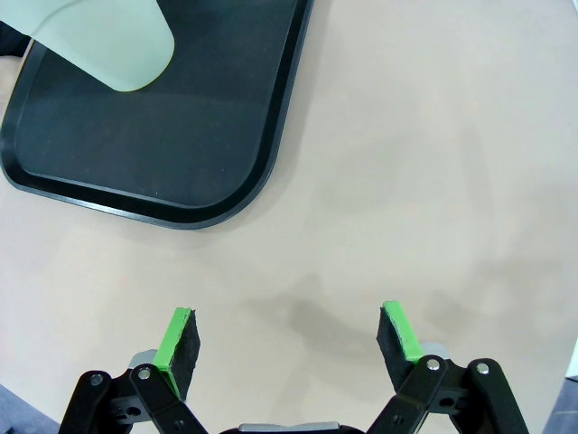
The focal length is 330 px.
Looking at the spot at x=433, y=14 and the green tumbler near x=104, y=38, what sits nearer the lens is the green tumbler near x=104, y=38.
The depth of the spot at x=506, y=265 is 20.3 centimeters.
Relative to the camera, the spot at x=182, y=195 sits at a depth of 21.1 centimeters.
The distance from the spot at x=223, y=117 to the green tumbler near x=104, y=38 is 9.7 centimeters.
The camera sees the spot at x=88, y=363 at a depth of 20.8 centimeters.
